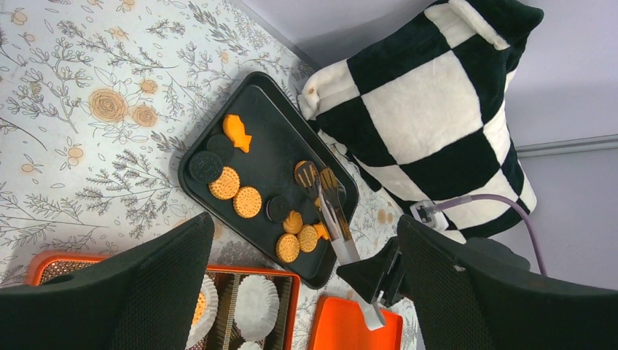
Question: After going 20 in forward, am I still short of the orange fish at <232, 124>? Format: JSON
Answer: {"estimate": false}

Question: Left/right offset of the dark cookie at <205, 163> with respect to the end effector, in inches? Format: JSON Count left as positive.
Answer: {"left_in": 5.6}

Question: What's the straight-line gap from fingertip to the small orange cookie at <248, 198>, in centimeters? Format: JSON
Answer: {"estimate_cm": 34.4}

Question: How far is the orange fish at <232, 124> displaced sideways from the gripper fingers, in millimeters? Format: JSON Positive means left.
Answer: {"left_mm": 114}

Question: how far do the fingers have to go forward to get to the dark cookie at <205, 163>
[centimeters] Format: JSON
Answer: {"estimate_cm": 20.6}

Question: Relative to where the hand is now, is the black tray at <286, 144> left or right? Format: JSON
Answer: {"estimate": "left"}

